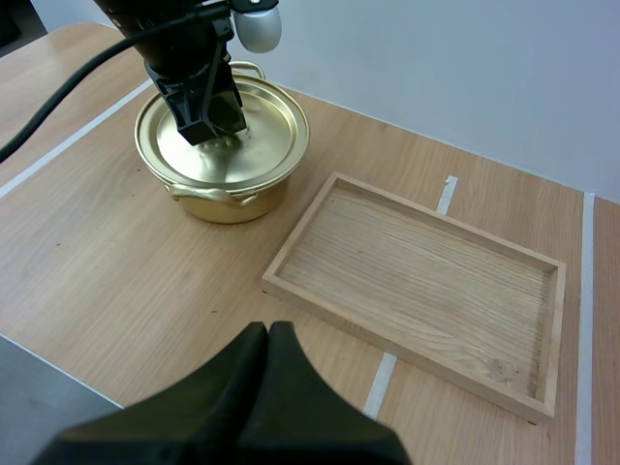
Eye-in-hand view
the wooden tray at (417, 263) depth from viewpoint	380 millimeters
